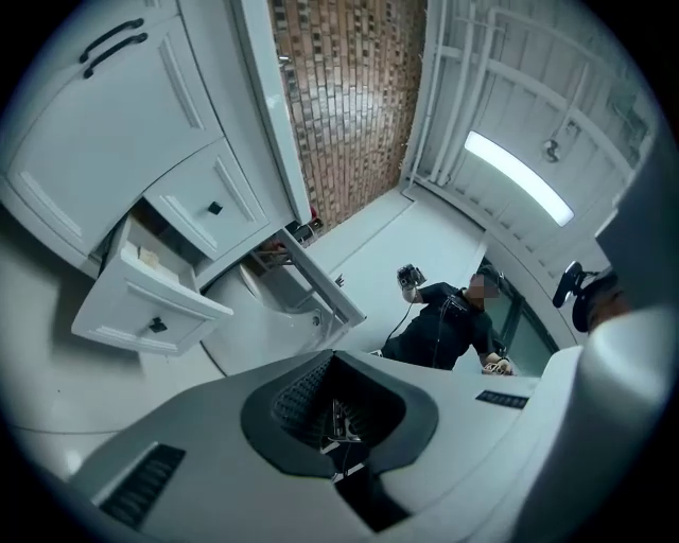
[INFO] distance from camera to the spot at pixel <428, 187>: 1745 mm
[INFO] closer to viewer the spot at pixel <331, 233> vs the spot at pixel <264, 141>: the spot at pixel <264, 141>
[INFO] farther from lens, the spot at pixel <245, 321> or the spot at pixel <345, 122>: the spot at pixel <345, 122>
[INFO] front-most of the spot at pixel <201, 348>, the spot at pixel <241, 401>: the spot at pixel <241, 401>
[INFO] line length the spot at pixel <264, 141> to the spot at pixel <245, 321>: 719 mm
